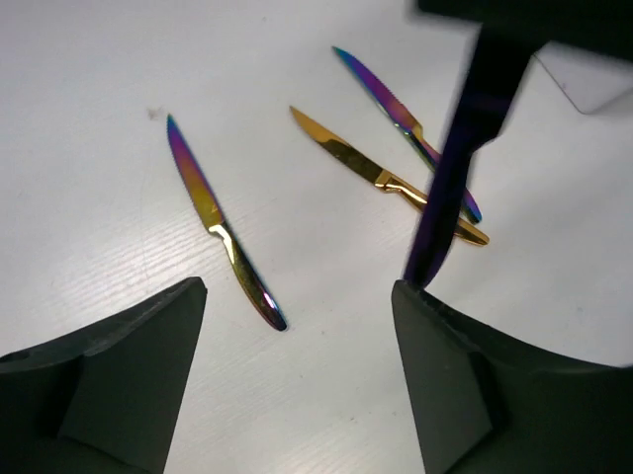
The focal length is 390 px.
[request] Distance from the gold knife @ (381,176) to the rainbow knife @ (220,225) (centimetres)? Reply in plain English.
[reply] Straight line: 14.9 centimetres.
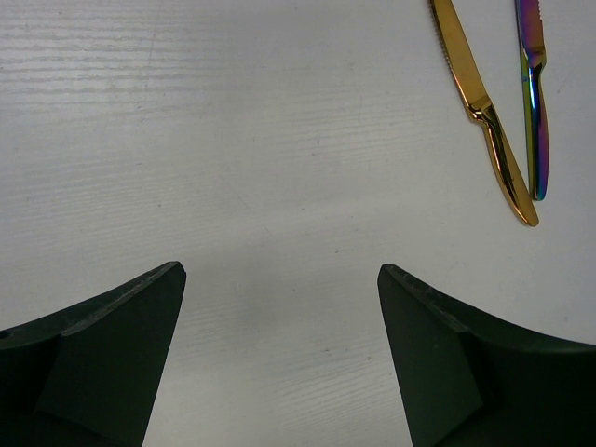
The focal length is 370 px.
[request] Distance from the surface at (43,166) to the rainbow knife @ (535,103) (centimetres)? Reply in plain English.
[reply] Straight line: 32.9 centimetres.
